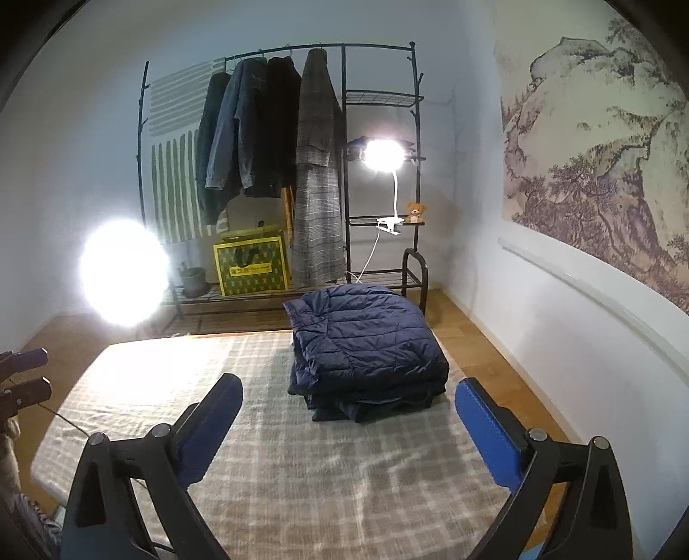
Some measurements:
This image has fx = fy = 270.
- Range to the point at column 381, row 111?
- 133.4 cm
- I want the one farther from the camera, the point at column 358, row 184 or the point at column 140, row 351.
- the point at column 358, row 184
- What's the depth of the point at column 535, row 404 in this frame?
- 83.6 cm
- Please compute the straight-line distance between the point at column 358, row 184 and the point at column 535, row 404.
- 144.6 cm
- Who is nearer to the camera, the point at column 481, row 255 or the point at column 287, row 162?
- the point at column 287, row 162
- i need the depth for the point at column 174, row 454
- 5.6 cm
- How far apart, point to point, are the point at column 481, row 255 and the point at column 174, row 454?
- 152.7 cm
